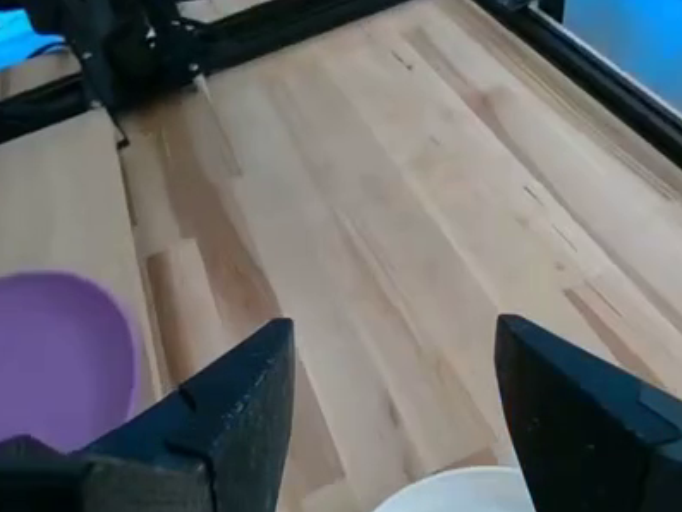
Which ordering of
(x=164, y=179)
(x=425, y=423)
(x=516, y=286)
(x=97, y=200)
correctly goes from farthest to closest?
1. (x=164, y=179)
2. (x=97, y=200)
3. (x=516, y=286)
4. (x=425, y=423)

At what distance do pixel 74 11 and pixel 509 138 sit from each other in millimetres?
337

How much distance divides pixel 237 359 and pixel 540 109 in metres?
0.467

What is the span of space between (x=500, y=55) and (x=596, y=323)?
301 millimetres

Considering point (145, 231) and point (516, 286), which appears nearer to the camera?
point (516, 286)

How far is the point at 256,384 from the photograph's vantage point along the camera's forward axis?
0.075 m

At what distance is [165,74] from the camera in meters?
0.585

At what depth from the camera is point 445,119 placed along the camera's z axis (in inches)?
19.60

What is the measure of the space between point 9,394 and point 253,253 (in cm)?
18.9

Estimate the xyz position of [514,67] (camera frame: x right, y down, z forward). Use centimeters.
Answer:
(16.5, -17.9, 52.5)

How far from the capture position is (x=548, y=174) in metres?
0.439

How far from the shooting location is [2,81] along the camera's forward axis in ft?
2.184

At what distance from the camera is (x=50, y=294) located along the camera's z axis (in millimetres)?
358

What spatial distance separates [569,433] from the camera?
7.7 centimetres

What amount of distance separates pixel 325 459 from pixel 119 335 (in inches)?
5.62

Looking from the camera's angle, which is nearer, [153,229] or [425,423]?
[425,423]

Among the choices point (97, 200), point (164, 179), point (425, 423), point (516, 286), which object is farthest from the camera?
point (164, 179)

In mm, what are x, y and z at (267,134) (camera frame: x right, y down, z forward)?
(-70, -115, 526)

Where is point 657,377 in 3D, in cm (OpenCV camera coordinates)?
(18.8, 7.2, 33.0)

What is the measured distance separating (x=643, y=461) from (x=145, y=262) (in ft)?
1.444

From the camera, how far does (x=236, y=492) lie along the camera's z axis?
68 mm

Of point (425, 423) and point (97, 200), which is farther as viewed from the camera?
point (97, 200)

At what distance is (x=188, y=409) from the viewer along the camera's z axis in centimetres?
6.8
